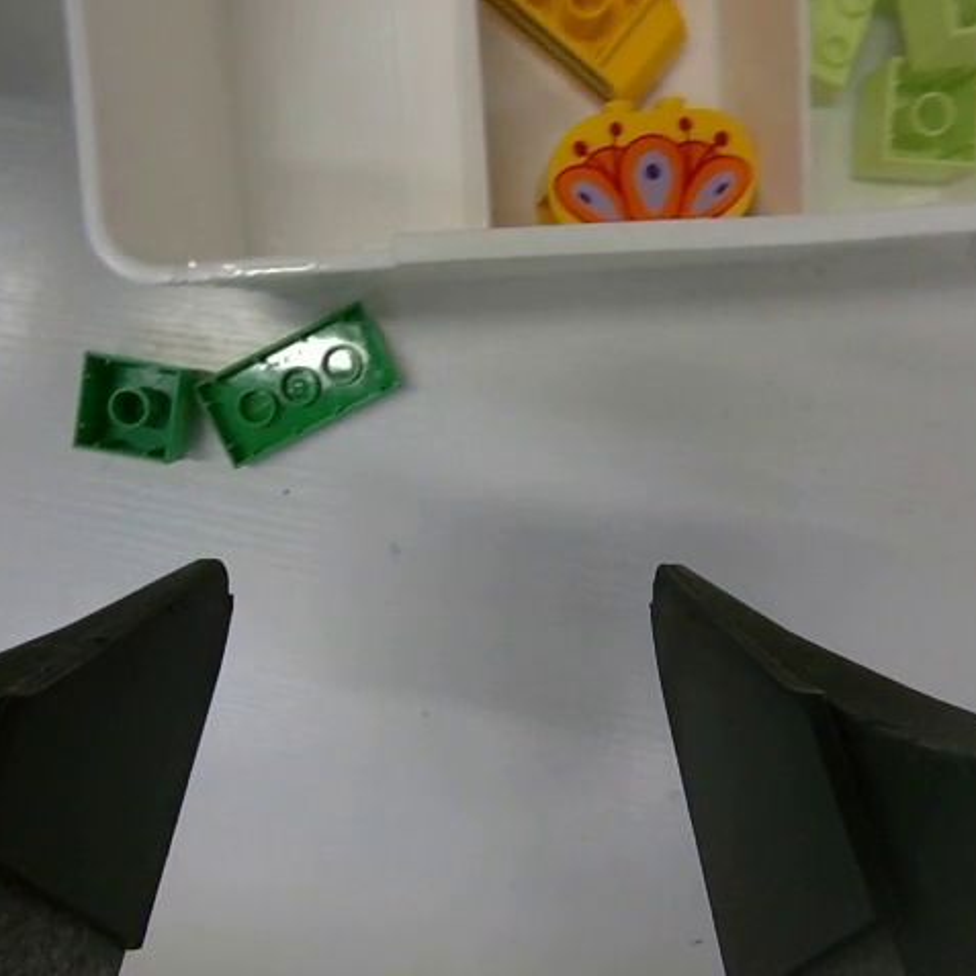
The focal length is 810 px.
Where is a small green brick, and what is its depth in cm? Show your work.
Position in the image: (307, 381)
Edges: (216, 428), (383, 342)
Apparent size = √((383 − 216)² + (428 − 342)²) = 188 px
Physical size ≈ 6.4 cm
Distance from the camera = focal length × physical size / apparent size = 810 × 6.4 / 188 = 27.6 cm
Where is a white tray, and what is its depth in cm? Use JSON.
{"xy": [271, 136], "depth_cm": 26.8}
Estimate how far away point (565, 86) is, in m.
0.265
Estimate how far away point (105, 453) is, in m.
0.280
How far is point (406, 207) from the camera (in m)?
0.271
